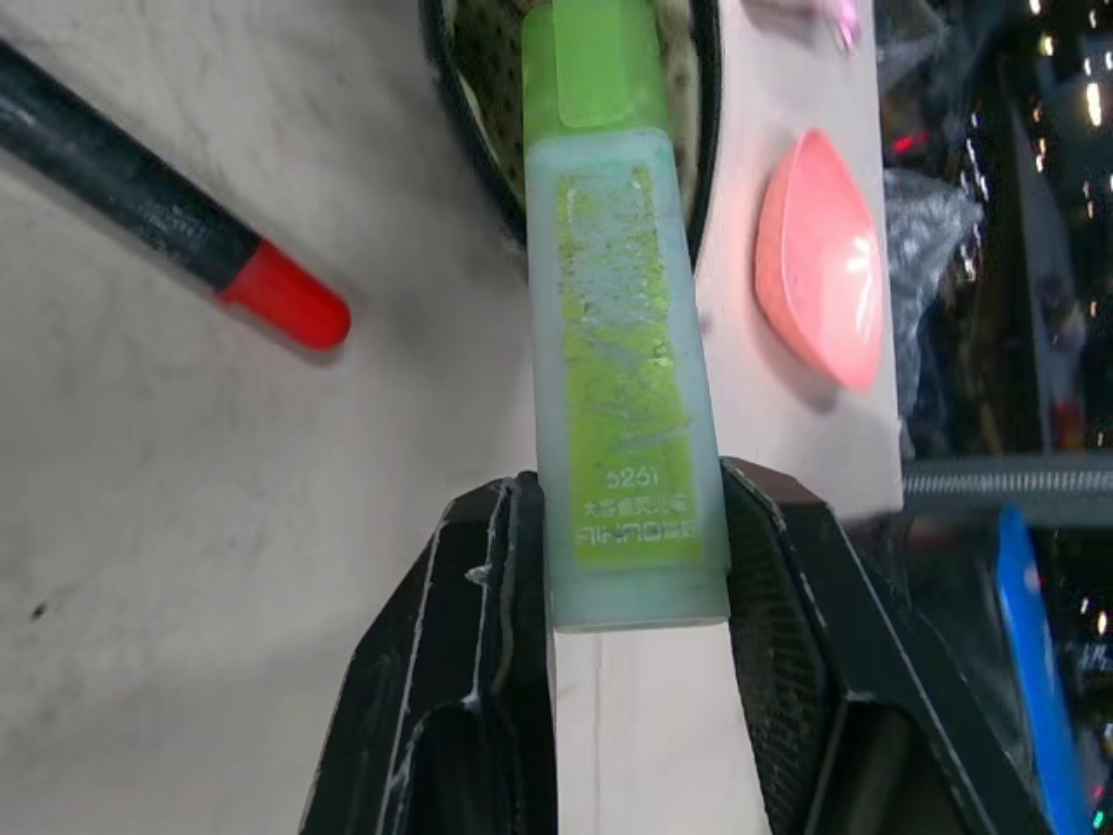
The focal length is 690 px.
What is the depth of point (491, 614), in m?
0.066
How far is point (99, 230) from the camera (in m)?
0.150
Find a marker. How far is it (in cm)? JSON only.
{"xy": [47, 126], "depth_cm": 13.2}
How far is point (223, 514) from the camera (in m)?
0.161
